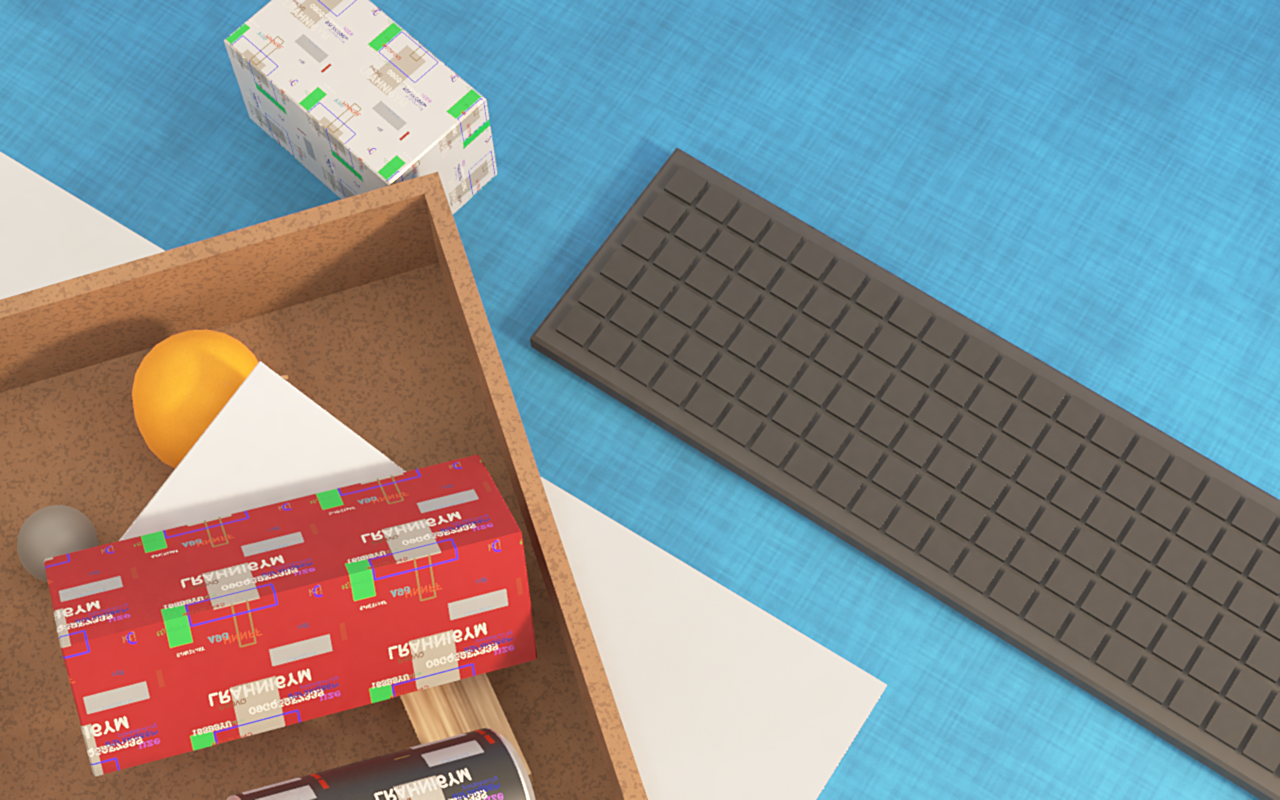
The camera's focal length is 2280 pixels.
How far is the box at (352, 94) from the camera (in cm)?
112.4
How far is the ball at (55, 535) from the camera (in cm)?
102.3
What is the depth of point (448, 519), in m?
1.00
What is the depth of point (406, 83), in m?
1.11
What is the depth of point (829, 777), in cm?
104.4
